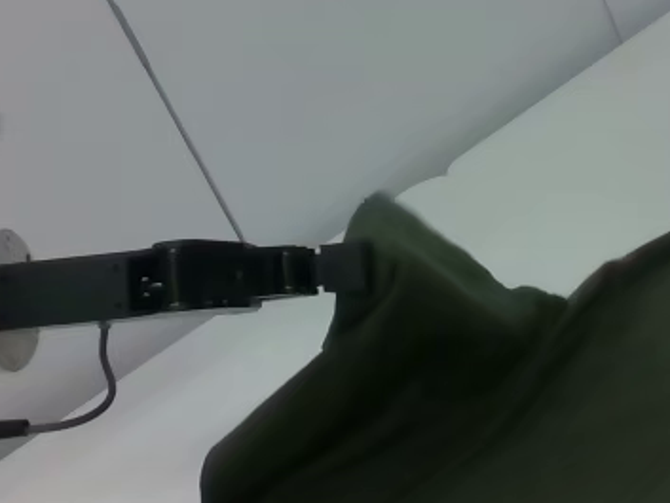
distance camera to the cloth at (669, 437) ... 17in
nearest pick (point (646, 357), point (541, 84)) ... Point (646, 357)
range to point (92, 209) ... 32in
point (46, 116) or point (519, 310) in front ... Point (519, 310)
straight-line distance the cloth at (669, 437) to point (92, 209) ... 20in
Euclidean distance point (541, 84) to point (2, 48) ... 18in
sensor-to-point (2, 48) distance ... 31in
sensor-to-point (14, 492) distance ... 29in
